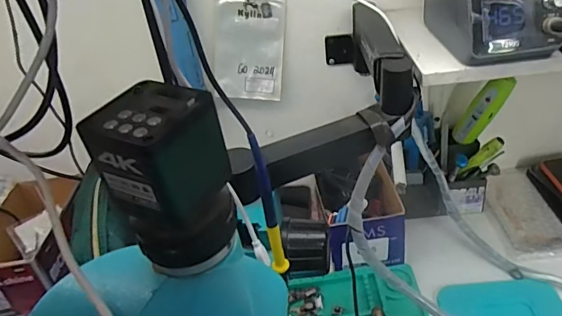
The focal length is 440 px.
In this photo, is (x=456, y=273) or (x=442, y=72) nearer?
(x=442, y=72)

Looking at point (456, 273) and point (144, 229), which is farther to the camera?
point (456, 273)

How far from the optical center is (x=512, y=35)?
376 millimetres

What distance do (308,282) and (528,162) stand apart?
0.425 metres

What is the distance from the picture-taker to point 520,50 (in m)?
0.381

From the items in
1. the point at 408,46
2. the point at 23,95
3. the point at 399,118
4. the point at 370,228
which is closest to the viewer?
the point at 23,95

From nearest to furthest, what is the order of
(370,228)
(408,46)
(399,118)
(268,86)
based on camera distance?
(399,118) < (408,46) < (370,228) < (268,86)

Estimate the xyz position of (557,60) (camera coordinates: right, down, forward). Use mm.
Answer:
(267, -94, 391)

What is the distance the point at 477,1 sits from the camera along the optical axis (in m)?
0.365

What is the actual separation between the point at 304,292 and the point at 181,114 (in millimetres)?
421

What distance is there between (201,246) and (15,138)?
9.7 centimetres

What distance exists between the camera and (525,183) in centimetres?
64.9

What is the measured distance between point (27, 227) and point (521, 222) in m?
0.703

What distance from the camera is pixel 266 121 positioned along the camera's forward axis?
64.3 cm

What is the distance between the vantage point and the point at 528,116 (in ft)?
2.211

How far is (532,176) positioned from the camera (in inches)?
25.89

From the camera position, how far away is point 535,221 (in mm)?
589

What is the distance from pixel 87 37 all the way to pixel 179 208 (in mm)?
118

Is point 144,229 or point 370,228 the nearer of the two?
point 144,229

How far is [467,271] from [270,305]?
16.00 inches

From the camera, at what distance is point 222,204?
223 mm

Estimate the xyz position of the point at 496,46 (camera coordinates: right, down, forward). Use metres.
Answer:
(0.199, -0.102, 0.378)

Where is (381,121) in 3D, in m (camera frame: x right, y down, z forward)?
(0.094, -0.035, 0.397)
